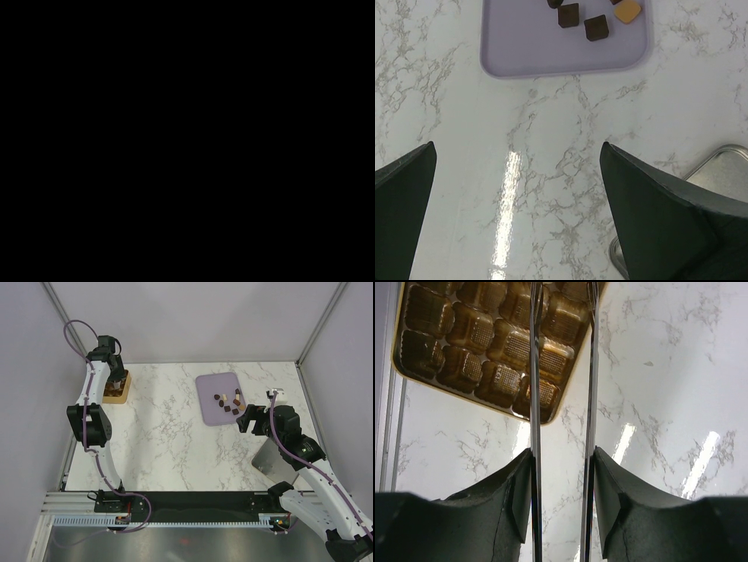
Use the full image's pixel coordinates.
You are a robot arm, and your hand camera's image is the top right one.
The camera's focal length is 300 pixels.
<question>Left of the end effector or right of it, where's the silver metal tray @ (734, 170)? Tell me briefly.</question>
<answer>right</answer>
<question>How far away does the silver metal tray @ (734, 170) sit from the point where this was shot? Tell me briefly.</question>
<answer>Looks like 306mm.</answer>
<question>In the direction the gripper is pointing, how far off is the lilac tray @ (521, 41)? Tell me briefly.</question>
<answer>Still 259mm.</answer>
